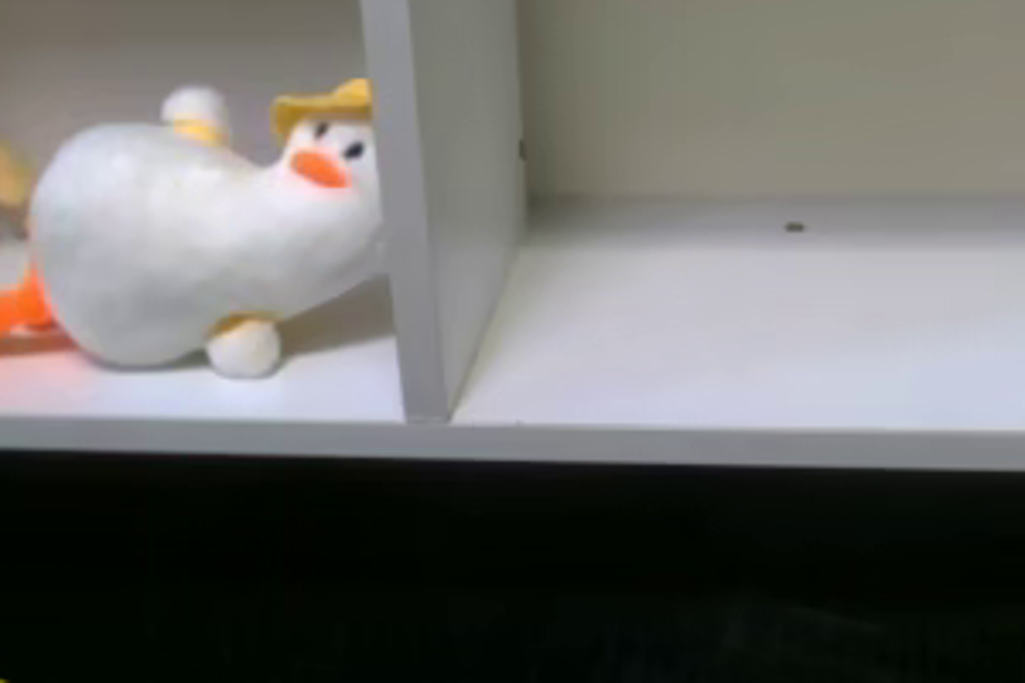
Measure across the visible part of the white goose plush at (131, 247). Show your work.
Real span: about 7.4 cm
Edges: (124, 124), (138, 363)
Apparent span = sqrt((138 - 124)^2 + (363 - 124)^2) = 239 px
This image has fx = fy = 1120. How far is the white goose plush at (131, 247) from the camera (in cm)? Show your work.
Depth = focal length * real span / apparent span = 1120 * 7.4 / 239 = 34.7 cm
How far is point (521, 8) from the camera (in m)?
0.457
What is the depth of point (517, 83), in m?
0.448
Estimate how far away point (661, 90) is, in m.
0.471
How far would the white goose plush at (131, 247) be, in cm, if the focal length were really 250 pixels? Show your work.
Depth = focal length * real span / apparent span = 250 * 7.4 / 239 = 7.7 cm
